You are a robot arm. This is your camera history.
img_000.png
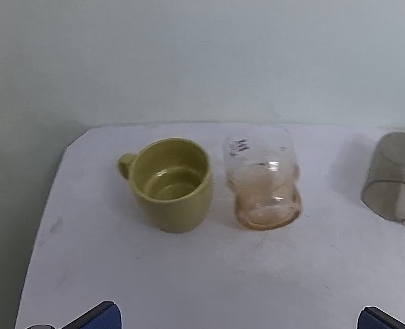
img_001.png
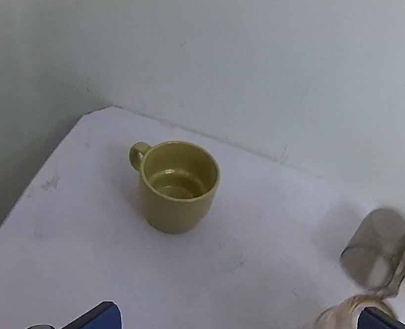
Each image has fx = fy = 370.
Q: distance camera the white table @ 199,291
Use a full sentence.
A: The camera is separated from the white table @ 199,291 by 37.2 centimetres.
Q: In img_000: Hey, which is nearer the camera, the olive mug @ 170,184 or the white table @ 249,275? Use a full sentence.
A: Looking at the olive mug @ 170,184 and the white table @ 249,275, what sits nearer the lens is the white table.
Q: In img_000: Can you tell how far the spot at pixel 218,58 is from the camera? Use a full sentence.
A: Looking through the camera, the spot at pixel 218,58 is about 45.9 centimetres away.
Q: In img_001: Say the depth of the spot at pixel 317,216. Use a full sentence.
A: The camera is separated from the spot at pixel 317,216 by 45.9 centimetres.
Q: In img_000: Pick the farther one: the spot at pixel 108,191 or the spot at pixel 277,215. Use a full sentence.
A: When the spot at pixel 108,191 and the spot at pixel 277,215 are compared by camera distance, the farther is the spot at pixel 108,191.
